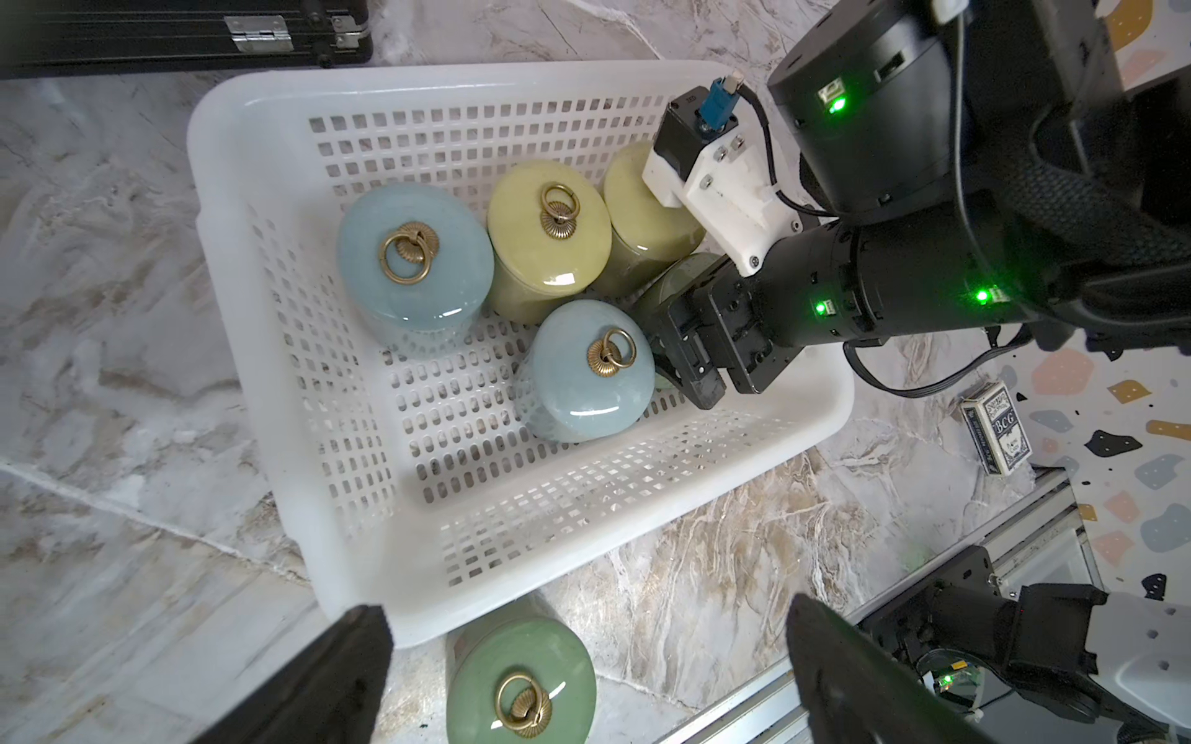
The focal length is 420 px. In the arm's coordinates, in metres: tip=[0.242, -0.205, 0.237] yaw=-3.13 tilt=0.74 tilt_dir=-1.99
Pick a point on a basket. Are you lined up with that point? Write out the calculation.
Basket: at (440, 513)
Spot straight below the gripper: (487, 526)
Gap right in the picture ≈ -0.028 m
Gap up in the picture ≈ 0.005 m
Picture right, in the arm's axes = (cos(yaw), sin(yaw)) = (cos(-3.13), sin(-3.13)) = (-1.000, -0.012)
Picture up, in the arm's axes = (-sin(yaw), cos(yaw)) = (0.012, -1.000)
Move = gap right · picture right + gap up · picture up = -0.028 · (-1.000, -0.012) + 0.005 · (0.012, -1.000) = (0.028, -0.005) m
Goal = tip + move = (0.242, -0.205) + (0.028, -0.005) = (0.270, -0.210) m
Distance to move = √(0.028² + (-0.005)²) = 0.028 m
Lined up (within 0.02 m)? 0.028 ≥ 0.02, so no
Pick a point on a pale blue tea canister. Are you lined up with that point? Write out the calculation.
Pale blue tea canister: at (415, 246)
Spot straight below the gripper: (487, 526)
Gap right in the picture ≈ -0.049 m
Gap up in the picture ≈ 0.138 m
Picture right, in the arm's axes = (cos(yaw), sin(yaw)) = (cos(-3.13), sin(-3.13)) = (-1.000, -0.012)
Picture up, in the arm's axes = (-sin(yaw), cos(yaw)) = (0.012, -1.000)
Move = gap right · picture right + gap up · picture up = -0.049 · (-1.000, -0.012) + 0.138 · (0.012, -1.000) = (0.051, -0.137) m
Goal = tip + move = (0.242, -0.205) + (0.051, -0.137) = (0.293, -0.342) m
Distance to move = √(0.051² + (-0.137)²) = 0.146 m
Lined up (within 0.02 m)? 0.146 ≥ 0.02, so no
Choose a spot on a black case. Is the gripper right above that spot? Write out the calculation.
Black case: at (258, 37)
Spot straight below the gripper: (487, 526)
Gap right in the picture ≈ -0.157 m
Gap up in the picture ≈ 0.292 m
Picture right, in the arm's axes = (cos(yaw), sin(yaw)) = (cos(-3.13), sin(-3.13)) = (-1.000, -0.012)
Picture up, in the arm's axes = (-sin(yaw), cos(yaw)) = (0.012, -1.000)
Move = gap right · picture right + gap up · picture up = -0.157 · (-1.000, -0.012) + 0.292 · (0.012, -1.000) = (0.161, -0.290) m
Goal = tip + move = (0.242, -0.205) + (0.161, -0.290) = (0.403, -0.495) m
Distance to move = √(0.161² + (-0.290)²) = 0.332 m
Lined up (within 0.02 m)? 0.332 ≥ 0.02, so no
